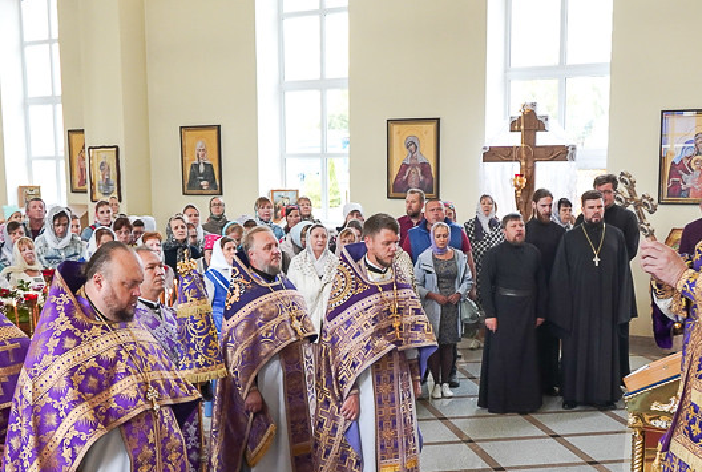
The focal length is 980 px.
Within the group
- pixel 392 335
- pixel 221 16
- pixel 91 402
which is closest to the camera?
pixel 91 402

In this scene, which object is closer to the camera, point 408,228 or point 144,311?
point 144,311

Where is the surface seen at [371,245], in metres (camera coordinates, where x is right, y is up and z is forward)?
(0.11, -0.05, 5.33)

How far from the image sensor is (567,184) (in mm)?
12087

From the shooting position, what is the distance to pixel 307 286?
7840 mm

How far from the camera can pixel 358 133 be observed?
13.5m

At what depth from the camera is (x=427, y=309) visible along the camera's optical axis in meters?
8.62

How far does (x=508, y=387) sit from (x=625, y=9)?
17.5 feet

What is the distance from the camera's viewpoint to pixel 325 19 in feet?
47.6

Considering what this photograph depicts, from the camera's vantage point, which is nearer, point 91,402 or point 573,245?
point 91,402

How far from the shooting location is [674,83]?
11393mm

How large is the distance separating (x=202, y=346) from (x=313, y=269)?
2.77m

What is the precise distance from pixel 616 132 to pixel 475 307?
263 cm

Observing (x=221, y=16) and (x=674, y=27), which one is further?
(x=221, y=16)

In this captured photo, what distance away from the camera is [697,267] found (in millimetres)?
3768

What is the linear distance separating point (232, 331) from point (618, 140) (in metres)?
7.53

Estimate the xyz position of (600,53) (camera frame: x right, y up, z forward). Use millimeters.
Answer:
(3082, 2243, 12677)

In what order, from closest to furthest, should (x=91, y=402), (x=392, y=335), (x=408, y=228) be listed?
(x=91, y=402)
(x=392, y=335)
(x=408, y=228)

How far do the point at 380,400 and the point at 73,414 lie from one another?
2306 millimetres

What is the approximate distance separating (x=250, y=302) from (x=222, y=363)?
14.8 inches

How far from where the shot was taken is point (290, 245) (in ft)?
34.0

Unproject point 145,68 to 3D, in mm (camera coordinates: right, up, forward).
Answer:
(-3175, 2574, 15183)

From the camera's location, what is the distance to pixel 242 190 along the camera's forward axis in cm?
1473
